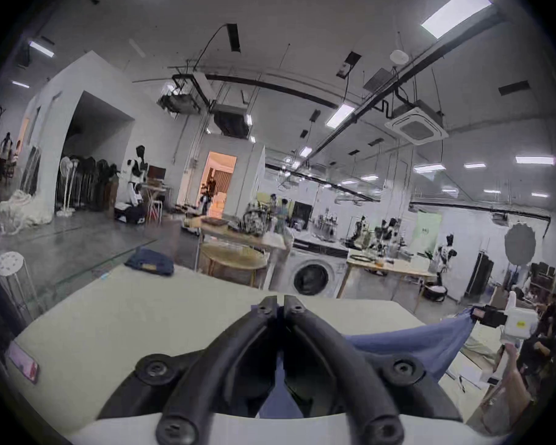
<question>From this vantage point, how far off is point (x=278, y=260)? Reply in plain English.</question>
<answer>About 172 cm from the camera.</answer>
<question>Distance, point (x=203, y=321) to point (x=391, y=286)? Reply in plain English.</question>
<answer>It's about 420 cm.</answer>
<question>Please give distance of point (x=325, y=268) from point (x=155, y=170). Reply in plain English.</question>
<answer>It's about 513 cm.</answer>
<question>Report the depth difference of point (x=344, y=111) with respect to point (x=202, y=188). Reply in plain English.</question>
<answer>Looks like -295 cm.</answer>
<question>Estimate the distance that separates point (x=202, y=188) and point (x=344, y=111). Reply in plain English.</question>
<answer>About 530 cm apart.</answer>
